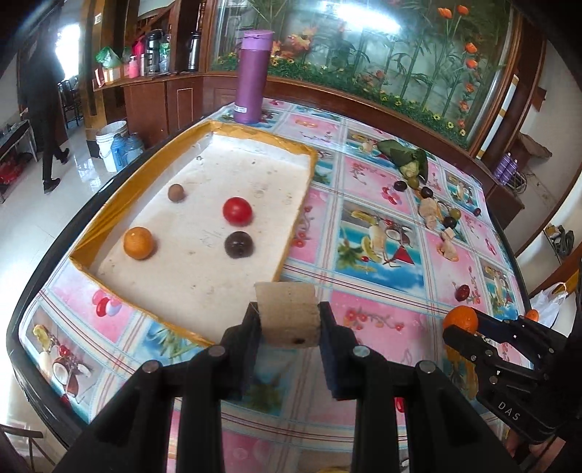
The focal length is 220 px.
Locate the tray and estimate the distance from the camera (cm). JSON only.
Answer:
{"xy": [109, 215], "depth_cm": 17.4}

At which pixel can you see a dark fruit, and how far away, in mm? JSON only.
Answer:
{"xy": [238, 244], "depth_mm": 202}

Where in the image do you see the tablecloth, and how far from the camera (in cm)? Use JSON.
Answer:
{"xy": [382, 320], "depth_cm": 20.1}

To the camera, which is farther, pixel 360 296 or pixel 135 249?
pixel 360 296

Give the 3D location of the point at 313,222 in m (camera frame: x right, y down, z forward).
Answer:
(0.032, -0.034, 0.268)

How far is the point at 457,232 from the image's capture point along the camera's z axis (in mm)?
334

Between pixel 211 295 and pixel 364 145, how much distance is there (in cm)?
46.8

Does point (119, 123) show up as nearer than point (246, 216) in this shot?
No

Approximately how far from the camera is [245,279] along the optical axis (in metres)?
0.202

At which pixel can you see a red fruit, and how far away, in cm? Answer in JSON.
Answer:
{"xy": [237, 211], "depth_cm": 22.5}

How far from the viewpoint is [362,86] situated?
96.8cm

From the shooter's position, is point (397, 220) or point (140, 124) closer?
point (397, 220)

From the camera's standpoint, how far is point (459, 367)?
0.174 meters

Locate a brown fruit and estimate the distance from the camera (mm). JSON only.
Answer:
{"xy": [176, 192], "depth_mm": 233}

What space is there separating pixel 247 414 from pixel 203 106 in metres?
1.582

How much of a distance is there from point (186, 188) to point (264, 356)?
0.222 metres

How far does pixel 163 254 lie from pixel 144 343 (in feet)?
0.298

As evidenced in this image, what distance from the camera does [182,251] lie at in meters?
0.207

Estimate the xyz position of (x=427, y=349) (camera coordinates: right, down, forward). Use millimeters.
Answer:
(149, 105, 186)

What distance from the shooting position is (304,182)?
0.308 m

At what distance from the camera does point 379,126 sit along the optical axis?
1.069 metres

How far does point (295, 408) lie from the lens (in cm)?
13.9
